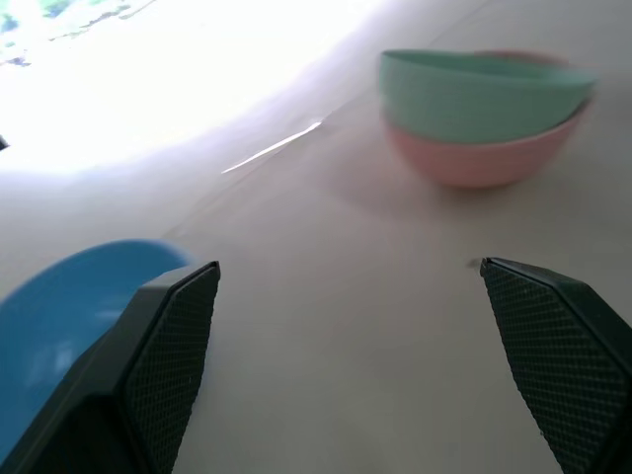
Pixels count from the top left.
- Tell me how far it is between the surface at (334, 173) and the surface at (163, 321). Report lengths in cm. Number only.
= 26.2
- Out of the surface at (166, 131) and the surface at (257, 212), which is closer in?
= surface at (257, 212)
- Is it the case that the surface at (233, 188) lies farther from the camera than the surface at (547, 358)? True or false?
= True
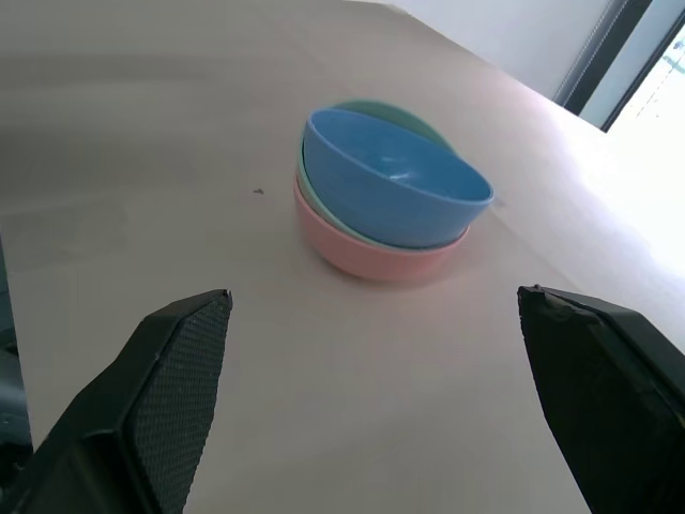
- Tell me how far it is between the surface at (547, 103) and the pink bowl at (369, 256). Report lengths in cm. Number only.
= 67.6
- Out of the surface at (405, 330) and the surface at (162, 440), which is closer in?
= surface at (162, 440)
- Is it the case that the surface at (496, 246) lies farther from the camera than the pink bowl at (369, 256)? True or false?
= True
